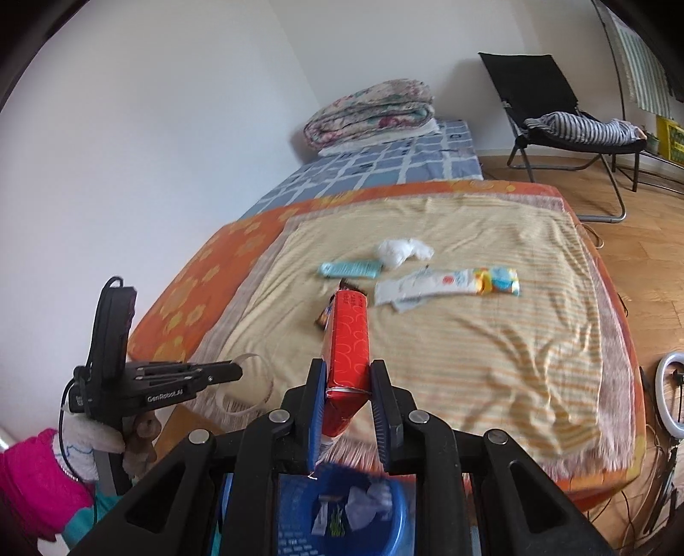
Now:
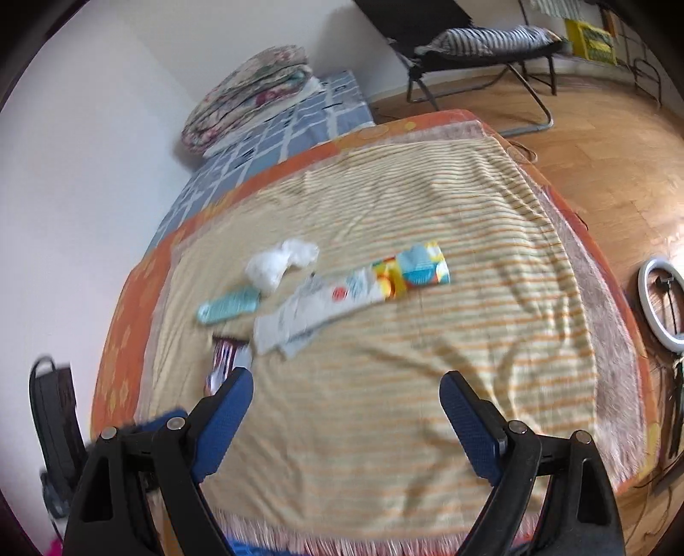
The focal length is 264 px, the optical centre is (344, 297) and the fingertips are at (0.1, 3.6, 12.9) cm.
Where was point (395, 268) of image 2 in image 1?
[488, 275]
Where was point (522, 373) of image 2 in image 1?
[554, 358]
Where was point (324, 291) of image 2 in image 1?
[436, 276]
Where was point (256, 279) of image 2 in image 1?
[385, 255]
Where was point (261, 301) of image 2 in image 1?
[382, 272]
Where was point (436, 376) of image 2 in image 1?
[501, 344]
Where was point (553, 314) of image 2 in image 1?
[579, 332]
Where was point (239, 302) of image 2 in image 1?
[362, 268]
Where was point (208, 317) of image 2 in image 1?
[330, 271]
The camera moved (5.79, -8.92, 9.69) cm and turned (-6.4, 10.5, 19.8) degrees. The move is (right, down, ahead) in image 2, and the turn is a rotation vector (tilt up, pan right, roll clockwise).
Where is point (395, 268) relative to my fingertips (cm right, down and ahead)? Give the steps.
Same point in image 1: (488, 275)
Lens distortion: too large to triangulate
Depth by eye ≈ 22.6 cm
Right of the camera ≈ 4.5 cm
Down from the camera ≈ -2.6 cm
Offset = (right, down, depth) − fingertips = (4.5, -2.6, 22.6) − (0.1, 3.6, 12.9) = (4.4, -6.2, 9.7) cm
If I closed now, would that point be between the fingertips? no
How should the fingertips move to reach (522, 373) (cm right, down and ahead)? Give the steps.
Same point in image 1: (554, 358)
Lens distortion: too large to triangulate
Depth by eye ≈ 15.4 cm
Right of the camera ≈ 13.0 cm
Down from the camera ≈ 5.5 cm
Offset = (right, down, depth) − fingertips = (13.0, 5.5, 15.4) − (0.1, 3.6, 12.9) = (12.9, 1.9, 2.5) cm
If I closed now, would that point be between the fingertips? no
